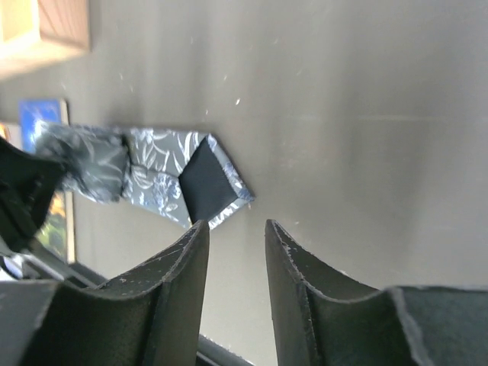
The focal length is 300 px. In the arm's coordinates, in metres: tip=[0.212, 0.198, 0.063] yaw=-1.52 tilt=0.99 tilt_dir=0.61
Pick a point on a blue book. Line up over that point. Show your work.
Blue book: pixel (36, 110)
Where the gripper would land: (289, 212)
Offset right in the image ~ -0.382 m
Offset up in the image ~ 0.099 m
Image right, in the arm's axes = (cos(yaw), sin(yaw)) = (cos(-1.52), sin(-1.52)) = (0.051, -0.999)
Image up, in the arm's axes = (-sin(yaw), cos(yaw)) = (0.999, 0.051)
Move = offset right * image right + offset up * image up = -0.382 * (0.051, -0.999) + 0.099 * (0.999, 0.051) = (0.079, 0.387) m
Target = tip + move = (0.212, 0.198) + (0.079, 0.387) = (0.291, 0.585) m
Length of the move = sqrt(0.079**2 + 0.387**2) = 0.395 m
Lined up already (within 0.02 m)? 0.395 >= 0.02, so no
